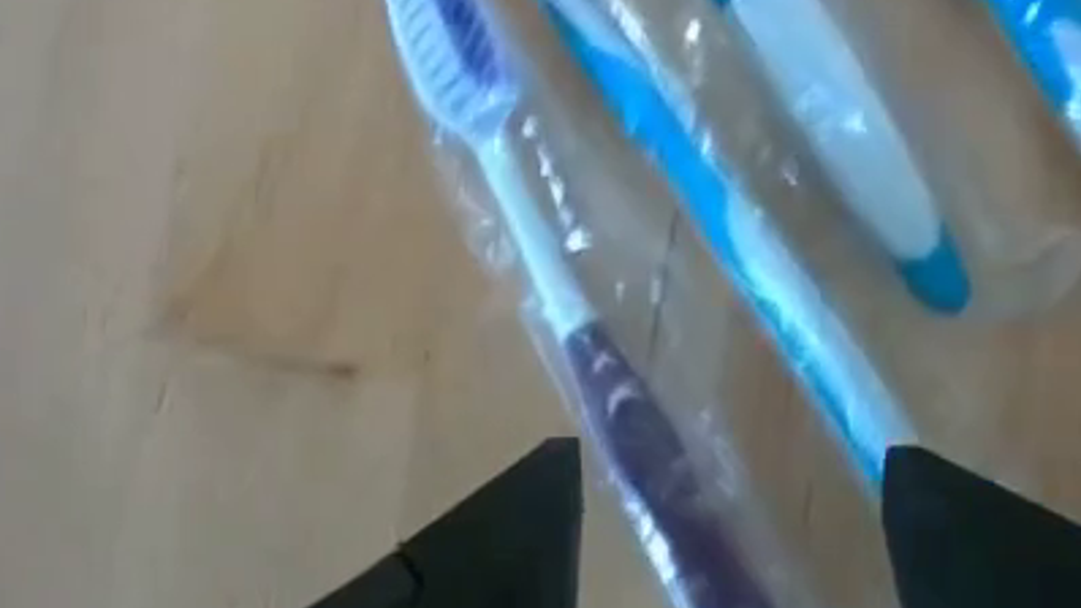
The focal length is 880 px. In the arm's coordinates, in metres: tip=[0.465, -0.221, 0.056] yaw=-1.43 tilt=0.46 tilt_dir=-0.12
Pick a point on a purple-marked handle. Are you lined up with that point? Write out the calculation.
Purple-marked handle: at (642, 460)
Spot straight below the gripper: (701, 465)
Error right in the picture ≈ -0.009 m
Error up in the picture ≈ 0.001 m
Picture right, in the arm's axes = (cos(yaw), sin(yaw)) = (cos(-1.43), sin(-1.43)) = (0.140, -0.990)
Picture up, in the arm's axes = (-sin(yaw), cos(yaw)) = (0.990, 0.140)
Move = error right · picture right + error up · picture up = -0.009 · (0.140, -0.990) + 0.001 · (0.990, 0.140) = (0.000, 0.009) m
Target = tip + move = (0.465, -0.221) + (0.000, 0.009) = (0.465, -0.212) m
Length of the move = √(0.000² + 0.009²) = 0.009 m
Lined up (within 0.02 m)? 0.009 < 0.02, so yes
